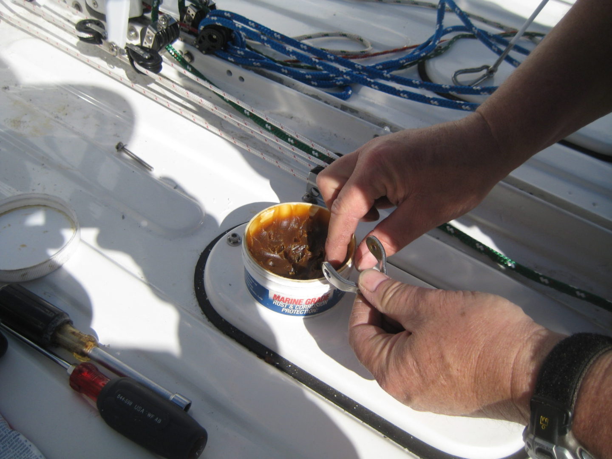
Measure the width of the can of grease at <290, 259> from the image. about 0.094 metres
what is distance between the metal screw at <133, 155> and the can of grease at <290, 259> about 0.227 metres
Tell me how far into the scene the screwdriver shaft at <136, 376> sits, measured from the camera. about 0.415 metres
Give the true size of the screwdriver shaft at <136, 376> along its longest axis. about 0.088 metres
